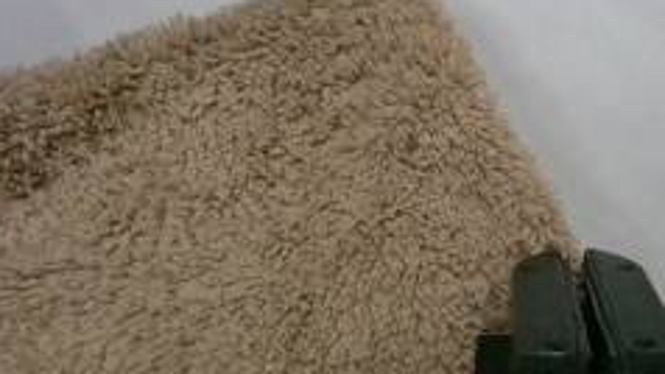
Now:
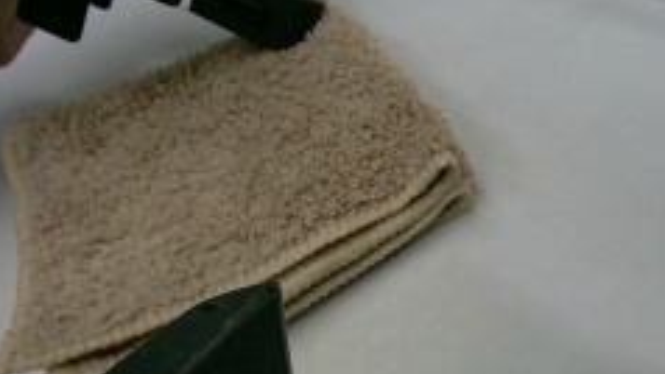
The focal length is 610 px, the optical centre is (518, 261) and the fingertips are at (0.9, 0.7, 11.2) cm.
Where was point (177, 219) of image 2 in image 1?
[161, 371]
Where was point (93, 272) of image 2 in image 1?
out of view
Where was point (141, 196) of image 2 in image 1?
[97, 311]
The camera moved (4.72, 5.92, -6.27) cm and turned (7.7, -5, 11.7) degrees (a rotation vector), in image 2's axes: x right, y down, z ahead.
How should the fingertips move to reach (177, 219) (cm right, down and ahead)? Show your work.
Same point in image 1: (161, 371)
Lens distortion: small
Corrected for the turn = (161, 371) rotated by (-7.7, 5, -11.7) degrees = (253, 516)
Shift in y = 516 − 219 = 297 px
Pixels from centre = 516 − 261 = 255 px
Depth = (focal length × move down − pixels from centre × move ahead) / shift = (610 × 5.92 − 255 × (-6.27)) / 297 = (3611.2 − (-1598.85)) / 297 = 5210.05 / 297 = 17.5 cm
Right of the camera = (x − centre x) × depth / focal length = (177 − 518) × 17.5 / 610 = -9.8 cm
Down from the camera = (y − centre y) × depth / focal length = (219 − 261) × 17.5 / 610 = -1.2 cm
Offset = (right, down, depth) − fingertips = (-9.8, -1.2, 17.5) − (0.9, 0.7, 11.2) = (-10.7, -1.9, 6.3) cm
Would the fingertips close on that exact spot? no
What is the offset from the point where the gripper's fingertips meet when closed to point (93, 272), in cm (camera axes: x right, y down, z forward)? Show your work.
Same point in image 1: out of view, so can't triangulate
Depth by eye ≈ 17.0 cm
Right of the camera ≈ -12.0 cm
Down from the camera ≈ 0.3 cm
Offset = (right, down, depth) − fingertips = (-12.0, 0.3, 17.0) − (0.9, 0.7, 11.2) = (-12.9, -0.4, 5.8) cm
Would the fingertips close on that exact spot? no
